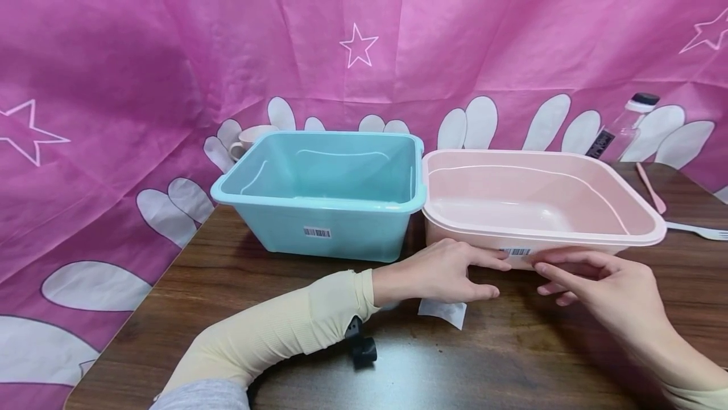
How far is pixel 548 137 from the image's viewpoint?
600mm

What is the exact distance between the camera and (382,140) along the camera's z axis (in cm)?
45.3

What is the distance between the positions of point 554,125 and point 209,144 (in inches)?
29.16

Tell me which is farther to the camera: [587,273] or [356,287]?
[587,273]

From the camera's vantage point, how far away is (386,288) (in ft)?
0.912

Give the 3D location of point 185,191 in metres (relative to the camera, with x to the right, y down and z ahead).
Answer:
(-0.314, -0.029, 0.476)

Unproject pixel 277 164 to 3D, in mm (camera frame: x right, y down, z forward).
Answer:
(-150, -85, 487)

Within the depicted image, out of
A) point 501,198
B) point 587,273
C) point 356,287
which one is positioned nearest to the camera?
point 356,287

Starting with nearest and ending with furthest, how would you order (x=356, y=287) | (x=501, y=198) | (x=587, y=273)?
1. (x=356, y=287)
2. (x=587, y=273)
3. (x=501, y=198)

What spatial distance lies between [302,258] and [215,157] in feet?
1.031

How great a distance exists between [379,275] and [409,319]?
0.390 feet

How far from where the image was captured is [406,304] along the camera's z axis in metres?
0.378

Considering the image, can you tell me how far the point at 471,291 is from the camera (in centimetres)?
27.4

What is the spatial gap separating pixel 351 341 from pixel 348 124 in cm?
48.1

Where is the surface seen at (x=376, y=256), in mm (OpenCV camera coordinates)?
(29, 90, 419)

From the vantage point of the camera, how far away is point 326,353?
0.311 m

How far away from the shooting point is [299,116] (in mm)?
624

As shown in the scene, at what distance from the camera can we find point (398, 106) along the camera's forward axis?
54.9cm

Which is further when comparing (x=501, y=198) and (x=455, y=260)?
(x=501, y=198)

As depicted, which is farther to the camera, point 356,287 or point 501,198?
point 501,198

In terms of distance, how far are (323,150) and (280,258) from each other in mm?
226

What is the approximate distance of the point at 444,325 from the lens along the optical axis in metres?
0.348

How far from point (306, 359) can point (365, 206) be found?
21.8 centimetres
